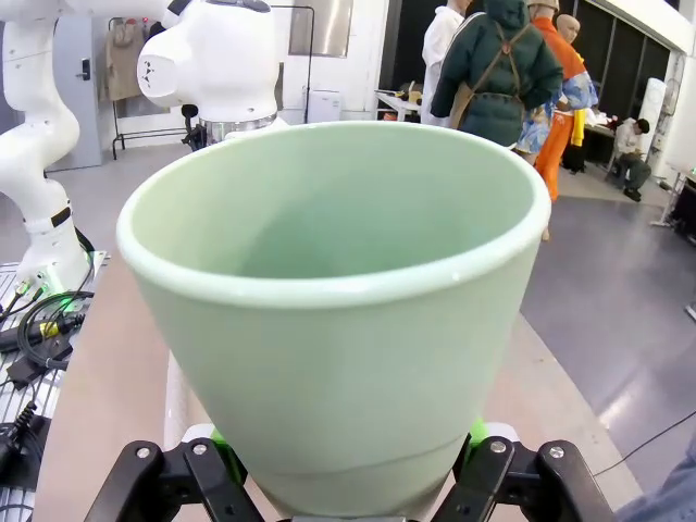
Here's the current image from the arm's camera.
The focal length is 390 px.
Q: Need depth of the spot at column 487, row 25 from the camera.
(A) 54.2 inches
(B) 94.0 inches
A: A
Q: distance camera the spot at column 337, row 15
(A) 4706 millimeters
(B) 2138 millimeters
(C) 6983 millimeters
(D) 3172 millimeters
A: D
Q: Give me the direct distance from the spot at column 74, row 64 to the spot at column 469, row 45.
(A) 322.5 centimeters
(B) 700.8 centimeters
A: A
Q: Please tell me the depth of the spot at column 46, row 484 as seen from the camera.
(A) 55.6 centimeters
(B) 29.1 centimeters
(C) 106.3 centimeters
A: B
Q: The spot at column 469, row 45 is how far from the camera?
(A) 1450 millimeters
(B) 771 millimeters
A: A
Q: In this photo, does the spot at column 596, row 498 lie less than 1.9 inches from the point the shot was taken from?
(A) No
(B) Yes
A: A
